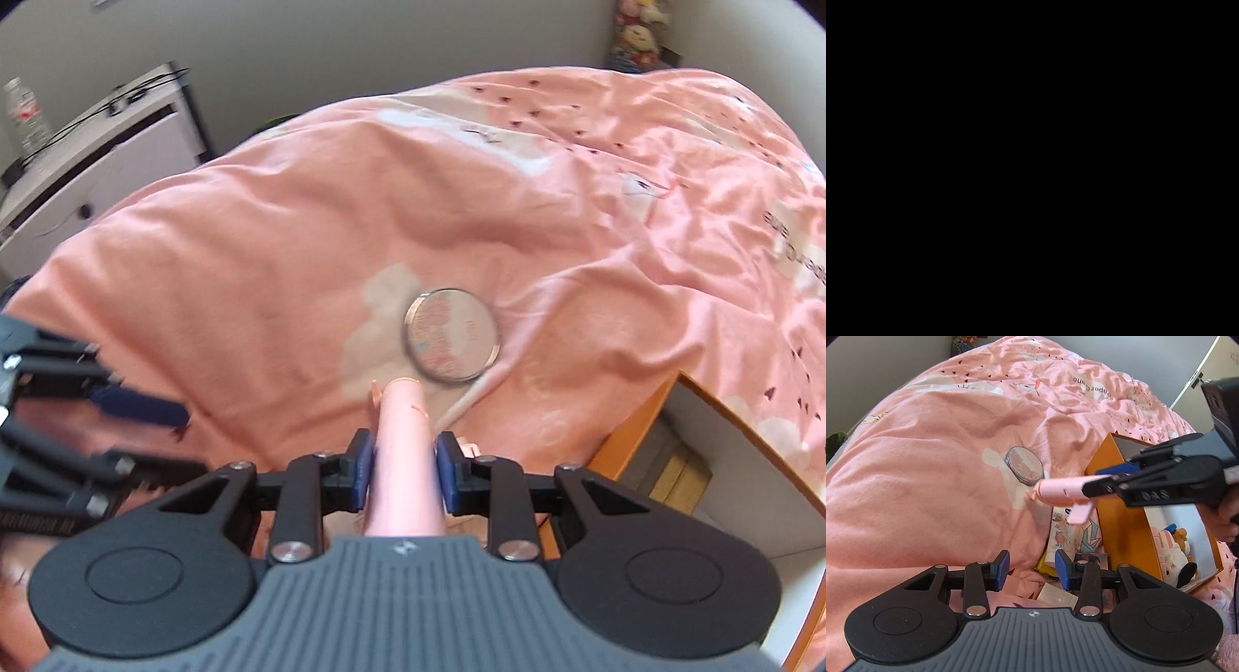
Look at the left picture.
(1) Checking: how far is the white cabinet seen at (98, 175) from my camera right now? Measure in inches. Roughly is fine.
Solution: 18 in
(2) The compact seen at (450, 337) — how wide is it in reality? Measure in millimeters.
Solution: 73 mm
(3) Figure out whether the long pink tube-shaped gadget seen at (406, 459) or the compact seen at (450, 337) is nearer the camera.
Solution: the long pink tube-shaped gadget
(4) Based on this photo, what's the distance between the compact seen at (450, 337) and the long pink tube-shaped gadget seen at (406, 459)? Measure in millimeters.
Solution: 183 mm
